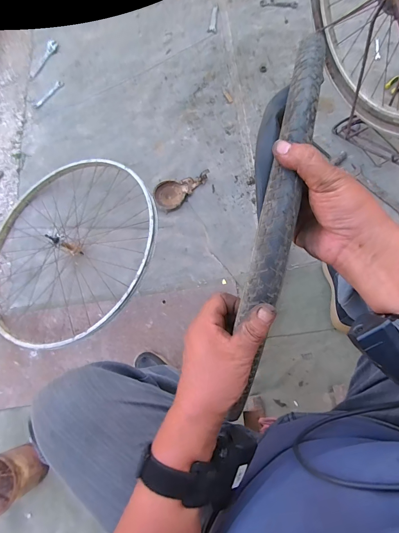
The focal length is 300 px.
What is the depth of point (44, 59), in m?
1.153
